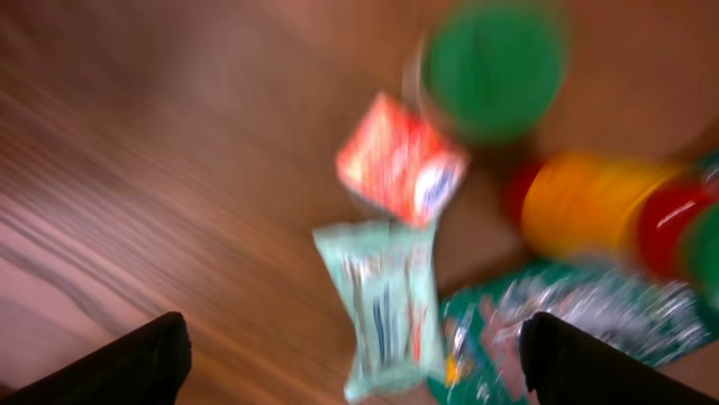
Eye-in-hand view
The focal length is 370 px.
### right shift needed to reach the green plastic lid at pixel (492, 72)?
yes

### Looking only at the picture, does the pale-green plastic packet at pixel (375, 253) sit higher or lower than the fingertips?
higher

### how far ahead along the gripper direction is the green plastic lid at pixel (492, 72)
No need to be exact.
107 millimetres

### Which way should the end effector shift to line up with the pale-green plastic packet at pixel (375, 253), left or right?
right

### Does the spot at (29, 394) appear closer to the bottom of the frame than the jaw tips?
yes

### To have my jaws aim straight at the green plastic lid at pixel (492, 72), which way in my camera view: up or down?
up

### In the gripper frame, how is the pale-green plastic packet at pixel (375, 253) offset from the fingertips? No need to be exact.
10 millimetres right, 61 millimetres down and 126 millimetres forward

